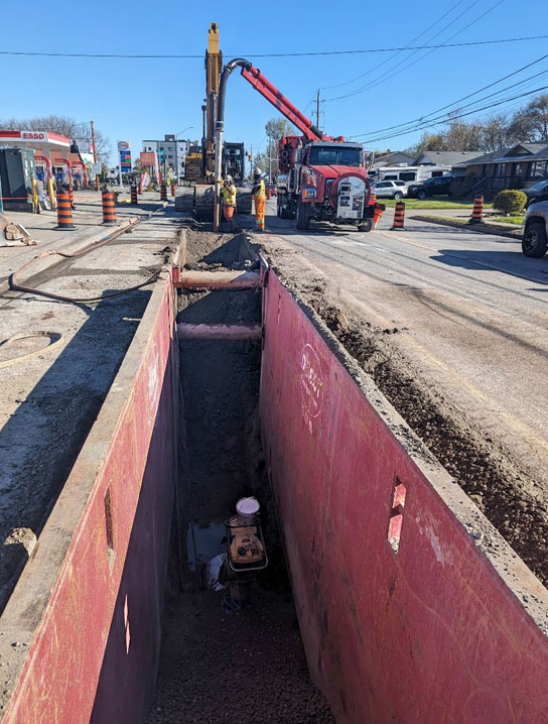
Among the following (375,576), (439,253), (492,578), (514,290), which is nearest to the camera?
(492,578)

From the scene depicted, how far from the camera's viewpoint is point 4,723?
1.75 metres

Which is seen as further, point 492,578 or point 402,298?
point 402,298

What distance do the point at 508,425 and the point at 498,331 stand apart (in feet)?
10.2

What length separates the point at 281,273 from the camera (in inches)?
392

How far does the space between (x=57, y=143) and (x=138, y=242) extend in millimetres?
32559

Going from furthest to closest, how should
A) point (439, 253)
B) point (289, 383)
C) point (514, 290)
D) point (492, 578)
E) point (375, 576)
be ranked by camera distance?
point (439, 253) > point (514, 290) > point (289, 383) > point (375, 576) > point (492, 578)

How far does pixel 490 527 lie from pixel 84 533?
1.85 meters

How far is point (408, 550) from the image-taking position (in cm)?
286

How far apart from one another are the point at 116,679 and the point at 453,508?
7.60ft

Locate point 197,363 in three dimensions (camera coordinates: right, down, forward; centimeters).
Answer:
(-144, 3, 1080)

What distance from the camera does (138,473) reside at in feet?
14.9

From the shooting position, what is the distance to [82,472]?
123 inches

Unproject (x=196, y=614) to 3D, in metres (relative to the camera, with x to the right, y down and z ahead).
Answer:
(-0.83, 2.71, 6.06)

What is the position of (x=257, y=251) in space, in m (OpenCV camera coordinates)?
(-0.40, -2.67, 13.91)

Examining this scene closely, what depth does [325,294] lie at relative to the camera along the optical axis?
9142mm

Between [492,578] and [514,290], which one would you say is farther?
[514,290]

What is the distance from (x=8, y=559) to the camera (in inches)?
122

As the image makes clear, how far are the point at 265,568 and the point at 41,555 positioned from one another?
14.3ft

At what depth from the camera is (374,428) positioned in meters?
3.47

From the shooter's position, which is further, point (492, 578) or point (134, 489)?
point (134, 489)

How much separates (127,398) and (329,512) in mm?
1800

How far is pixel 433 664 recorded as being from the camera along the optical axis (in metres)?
2.51
